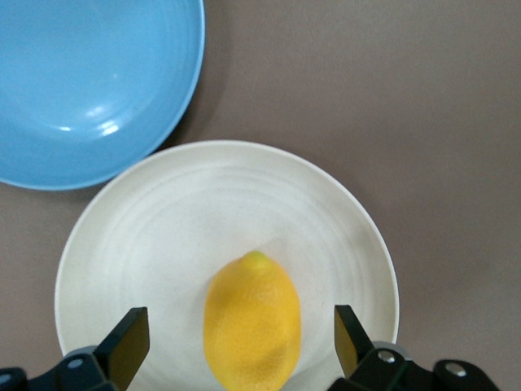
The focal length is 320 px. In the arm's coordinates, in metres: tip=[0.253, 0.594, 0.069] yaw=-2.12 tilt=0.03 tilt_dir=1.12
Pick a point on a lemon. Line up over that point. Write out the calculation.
Lemon: at (251, 322)
Where the gripper would land: (245, 289)
Error right in the image ~ 0.004 m
Error up in the image ~ -0.018 m
Image right, in the arm's axes = (cos(yaw), sin(yaw)) = (cos(-2.12), sin(-2.12)) = (-0.522, -0.853)
Image up, in the arm's axes = (-sin(yaw), cos(yaw)) = (0.853, -0.522)
Move = error right * image right + error up * image up = 0.004 * (-0.522, -0.853) + (-0.018) * (0.853, -0.522) = (-0.017, 0.006) m
Target = tip + move = (0.253, 0.594) + (-0.017, 0.006) = (0.236, 0.600) m
Distance to move = sqrt((-0.017)**2 + 0.006**2) = 0.018 m
Lined up before moving (within 0.02 m)? 0.018 < 0.02, so yes
